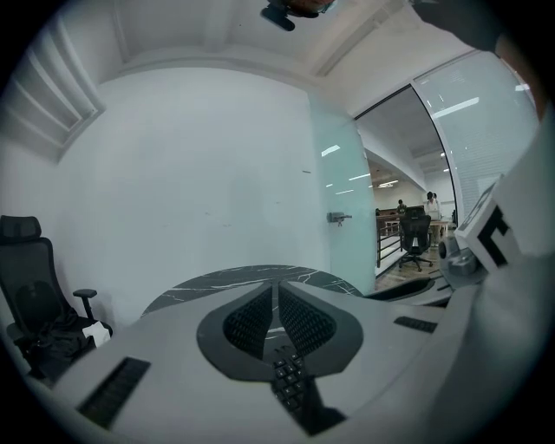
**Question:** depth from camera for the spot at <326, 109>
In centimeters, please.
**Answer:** about 119.5 centimeters

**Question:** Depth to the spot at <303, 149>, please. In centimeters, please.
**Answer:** about 106.0 centimeters

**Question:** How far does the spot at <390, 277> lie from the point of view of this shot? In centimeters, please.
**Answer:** about 166.1 centimeters

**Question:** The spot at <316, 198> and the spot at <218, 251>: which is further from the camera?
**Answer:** the spot at <316, 198>

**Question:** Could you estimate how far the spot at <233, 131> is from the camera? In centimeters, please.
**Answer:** about 83.9 centimeters

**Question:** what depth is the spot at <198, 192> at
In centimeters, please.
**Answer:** about 74.3 centimeters

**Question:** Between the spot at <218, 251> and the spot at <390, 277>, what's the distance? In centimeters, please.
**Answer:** about 255.9 centimeters

